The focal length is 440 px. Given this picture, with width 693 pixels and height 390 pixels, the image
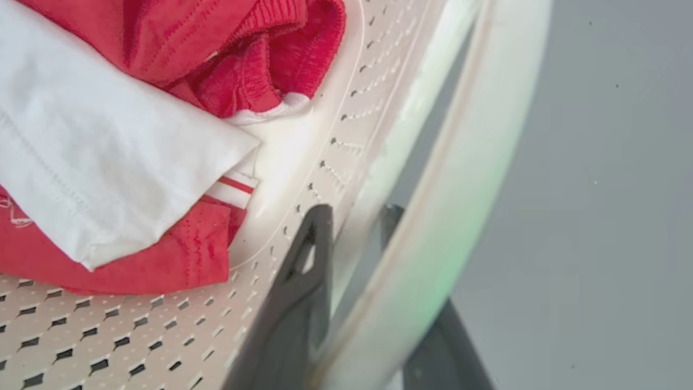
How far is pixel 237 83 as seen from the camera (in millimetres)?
222

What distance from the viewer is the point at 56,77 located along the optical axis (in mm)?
180

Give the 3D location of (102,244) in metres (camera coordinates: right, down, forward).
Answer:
(-0.106, 0.022, 0.188)

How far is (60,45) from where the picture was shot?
0.18 m

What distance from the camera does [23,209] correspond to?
182mm

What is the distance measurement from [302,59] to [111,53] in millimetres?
88

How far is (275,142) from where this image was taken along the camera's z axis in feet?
0.74

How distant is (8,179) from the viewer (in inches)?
7.03

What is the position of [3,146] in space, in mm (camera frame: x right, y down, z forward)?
(-142, -20, 176)

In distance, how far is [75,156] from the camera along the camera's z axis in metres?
0.18

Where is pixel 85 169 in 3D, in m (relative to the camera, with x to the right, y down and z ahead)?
(-0.110, -0.011, 0.182)

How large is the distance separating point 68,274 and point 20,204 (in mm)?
37

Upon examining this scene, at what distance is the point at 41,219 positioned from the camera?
7.14 inches

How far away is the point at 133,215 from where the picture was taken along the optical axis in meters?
0.19
